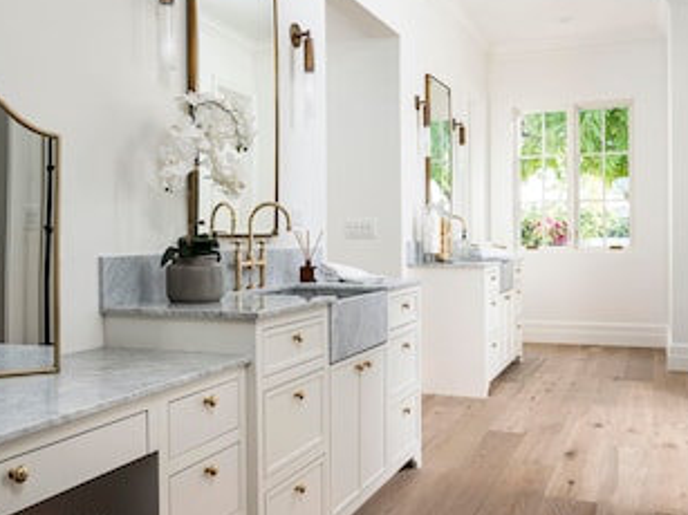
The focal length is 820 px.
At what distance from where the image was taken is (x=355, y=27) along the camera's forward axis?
4.77m

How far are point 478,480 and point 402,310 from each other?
31.2 inches

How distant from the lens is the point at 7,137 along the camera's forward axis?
1.96 meters

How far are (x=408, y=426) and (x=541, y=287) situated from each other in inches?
173

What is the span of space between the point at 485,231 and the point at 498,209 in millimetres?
434

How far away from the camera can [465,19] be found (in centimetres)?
657

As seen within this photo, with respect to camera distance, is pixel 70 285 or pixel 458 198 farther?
pixel 458 198

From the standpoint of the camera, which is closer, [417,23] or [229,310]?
[229,310]

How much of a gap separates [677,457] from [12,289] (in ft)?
10.3

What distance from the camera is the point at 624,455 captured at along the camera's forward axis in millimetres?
3917

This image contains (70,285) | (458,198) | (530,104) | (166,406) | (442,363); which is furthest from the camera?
(530,104)

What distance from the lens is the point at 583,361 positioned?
6.66m

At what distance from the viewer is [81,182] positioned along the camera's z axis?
2272 mm

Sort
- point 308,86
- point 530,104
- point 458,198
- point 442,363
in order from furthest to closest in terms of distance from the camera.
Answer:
point 530,104, point 458,198, point 442,363, point 308,86

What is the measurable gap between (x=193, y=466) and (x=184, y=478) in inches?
1.7

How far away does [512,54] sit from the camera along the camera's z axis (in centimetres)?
769

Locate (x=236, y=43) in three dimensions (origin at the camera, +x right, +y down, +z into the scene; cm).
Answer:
(-39, -79, 298)

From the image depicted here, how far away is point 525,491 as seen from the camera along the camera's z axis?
339 cm

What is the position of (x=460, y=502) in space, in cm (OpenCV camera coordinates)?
(45, 95, 325)

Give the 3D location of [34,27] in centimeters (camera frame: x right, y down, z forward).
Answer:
(-79, -59, 207)

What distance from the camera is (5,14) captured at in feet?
6.49

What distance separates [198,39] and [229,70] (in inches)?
9.6

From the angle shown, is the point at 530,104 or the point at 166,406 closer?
the point at 166,406
